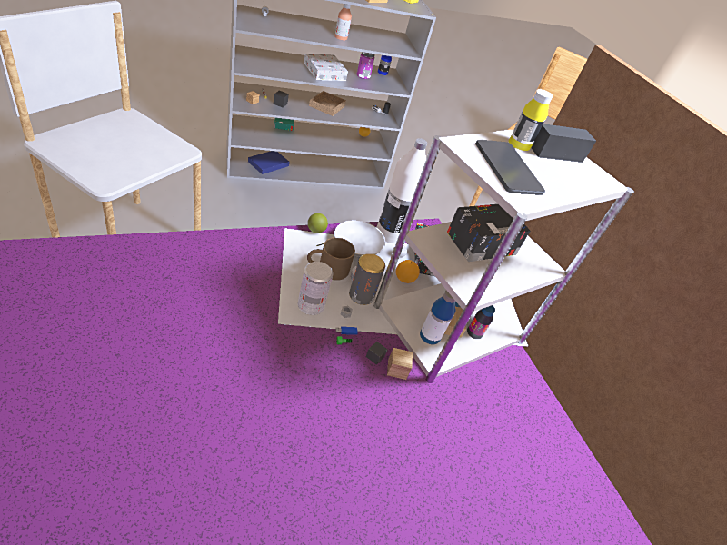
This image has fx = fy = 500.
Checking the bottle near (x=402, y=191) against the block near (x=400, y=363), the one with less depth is the block.
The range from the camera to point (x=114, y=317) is 3 feet.
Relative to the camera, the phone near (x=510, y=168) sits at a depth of 3 feet.
